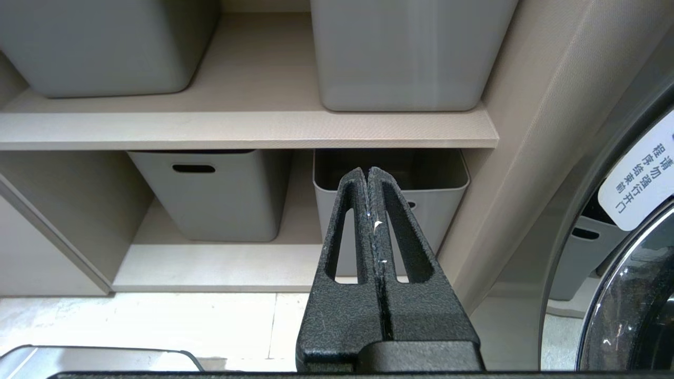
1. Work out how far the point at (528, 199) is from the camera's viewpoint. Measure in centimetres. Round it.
45
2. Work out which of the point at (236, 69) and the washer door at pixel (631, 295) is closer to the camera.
washer door at pixel (631, 295)
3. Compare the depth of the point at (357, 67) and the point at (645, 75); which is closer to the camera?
point at (645, 75)
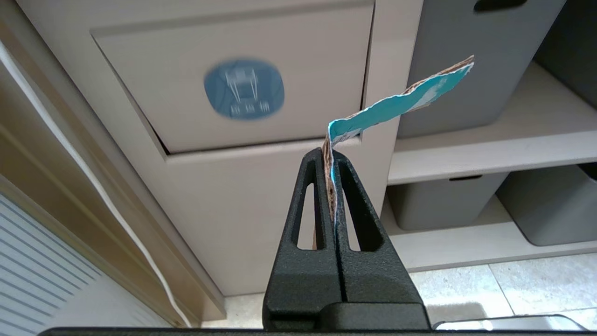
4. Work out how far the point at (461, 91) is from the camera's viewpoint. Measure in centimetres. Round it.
54
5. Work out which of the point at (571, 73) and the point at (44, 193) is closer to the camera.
point at (44, 193)
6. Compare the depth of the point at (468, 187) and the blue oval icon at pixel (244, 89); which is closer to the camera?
blue oval icon at pixel (244, 89)
